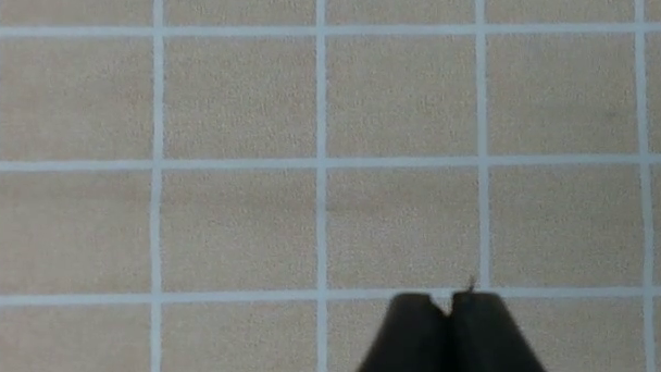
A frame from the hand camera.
The camera depth at point (523, 307) is 28.5 cm.
Point (369, 327) and point (523, 307) sit about 4.5 cm from each other.
In this image, the depth of point (146, 258) is roughly 29.3 cm.
By my estimate, point (369, 327) is 28.8 cm from the camera.
By my estimate, point (577, 132) is 28.3 cm from the camera.
From the lens, point (428, 103) is about 28.7 cm away.
The camera depth at point (128, 299) is 29.3 cm.
